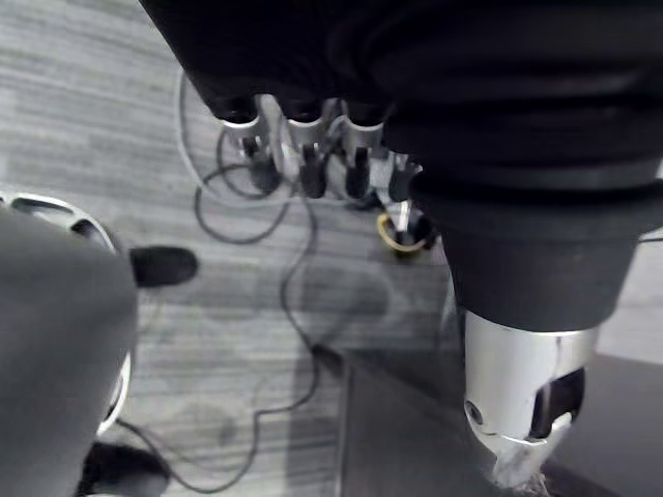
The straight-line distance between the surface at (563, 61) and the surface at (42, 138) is 73.5 cm.
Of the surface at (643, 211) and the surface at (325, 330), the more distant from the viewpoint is the surface at (325, 330).
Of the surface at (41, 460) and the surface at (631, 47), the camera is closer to the surface at (631, 47).
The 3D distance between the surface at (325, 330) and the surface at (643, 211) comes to 68.4 cm.
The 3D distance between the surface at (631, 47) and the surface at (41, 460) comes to 17.0 cm.
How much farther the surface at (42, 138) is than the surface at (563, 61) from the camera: 48.3 cm.
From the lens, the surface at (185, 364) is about 59.2 cm away.
